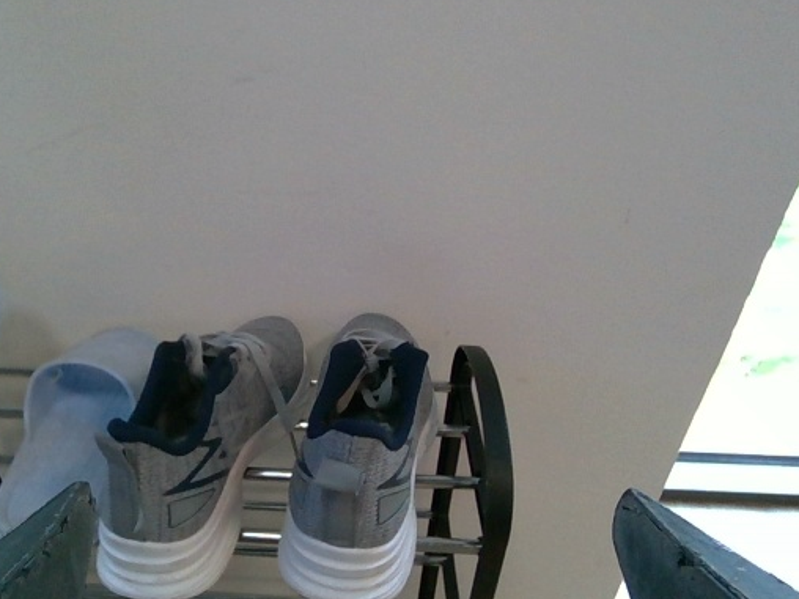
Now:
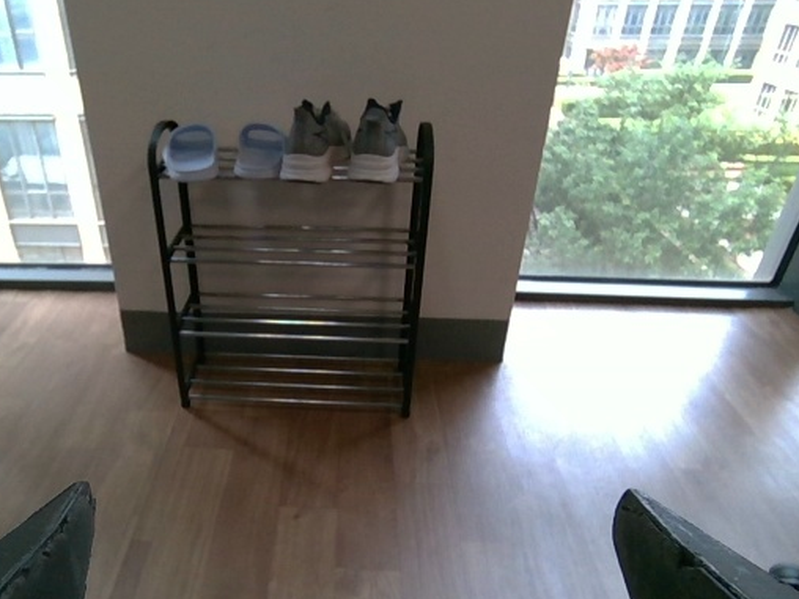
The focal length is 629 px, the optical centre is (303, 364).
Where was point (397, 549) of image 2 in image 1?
hidden
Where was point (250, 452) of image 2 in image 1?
hidden
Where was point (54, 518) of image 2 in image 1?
on the gripper
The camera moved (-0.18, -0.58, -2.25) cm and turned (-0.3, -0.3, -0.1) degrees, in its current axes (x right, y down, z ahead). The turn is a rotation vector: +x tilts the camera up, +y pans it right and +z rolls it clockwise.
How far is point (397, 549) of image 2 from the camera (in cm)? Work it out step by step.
Same point in image 1: hidden, so can't triangulate
Depth ~ 98.2 cm
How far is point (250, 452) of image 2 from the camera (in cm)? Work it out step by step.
Same point in image 1: hidden, so can't triangulate
Depth ~ 117.5 cm
